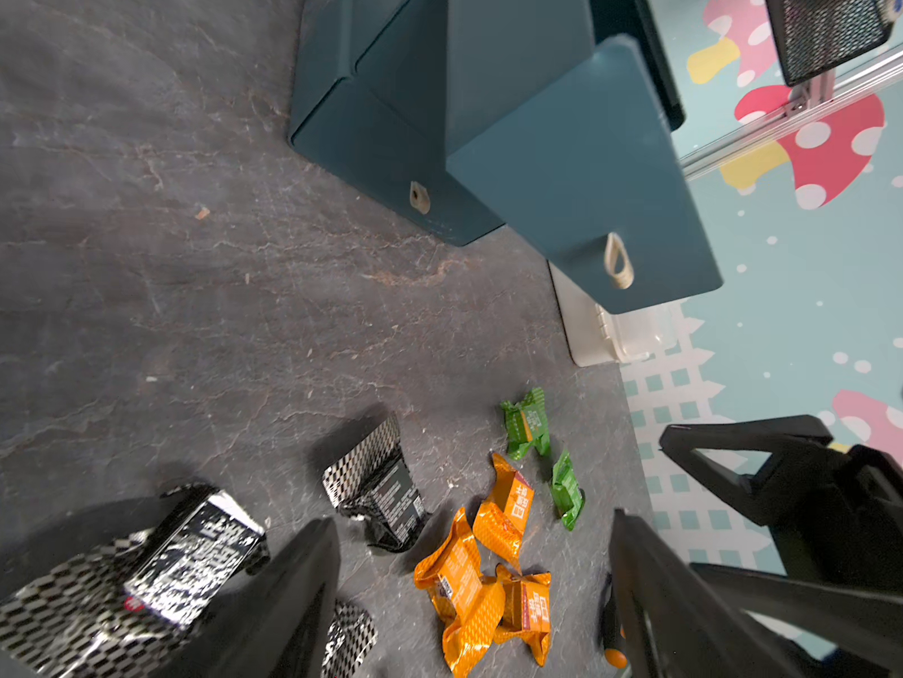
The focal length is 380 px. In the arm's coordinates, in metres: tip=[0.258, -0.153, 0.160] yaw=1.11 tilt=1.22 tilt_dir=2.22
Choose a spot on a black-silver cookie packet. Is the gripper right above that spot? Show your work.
Black-silver cookie packet: pixel (371, 488)
Where the gripper would land: (243, 553)
Offset right in the picture ≈ 0.067 m
Offset up in the picture ≈ 0.033 m
Picture right, in the arm's axes = (cos(yaw), sin(yaw)) = (cos(1.11), sin(1.11)) = (0.445, 0.896)
Picture up, in the arm's axes = (-sin(yaw), cos(yaw)) = (-0.896, 0.445)
Move = offset right × picture right + offset up × picture up = 0.067 × (0.445, 0.896) + 0.033 × (-0.896, 0.445) = (0.000, 0.075) m
Target = tip + move = (0.258, -0.153) + (0.000, 0.075) = (0.258, -0.078) m
Distance to move = √(0.000² + 0.075²) = 0.075 m
Lined up (within 0.02 m)? 0.075 ≥ 0.02, so no
